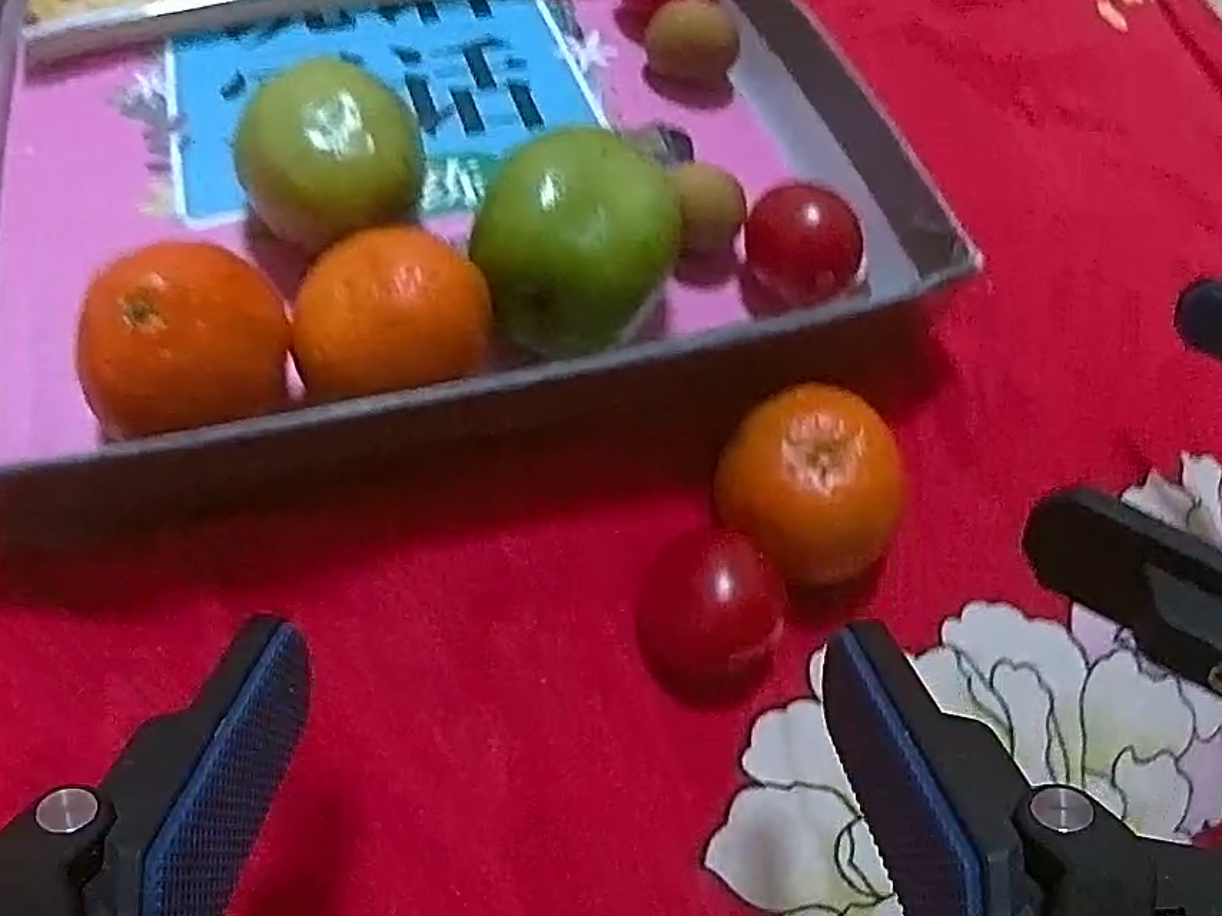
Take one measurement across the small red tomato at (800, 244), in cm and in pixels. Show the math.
True size ≈ 2.8 cm
Edges: (743, 244), (863, 244)
Size in pixels = 863 - 743 = 120 px
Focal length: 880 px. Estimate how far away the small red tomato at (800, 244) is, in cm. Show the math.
Depth = focal length * true size / size in pixels = 880 * 2.8 / 120 = 20.5 cm
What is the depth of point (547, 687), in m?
0.161
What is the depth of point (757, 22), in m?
0.252
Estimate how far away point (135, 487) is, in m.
0.139
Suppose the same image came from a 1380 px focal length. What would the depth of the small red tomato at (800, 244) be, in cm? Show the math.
Depth = focal length * true size / size in pixels = 1380 * 2.8 / 120 = 32.2 cm
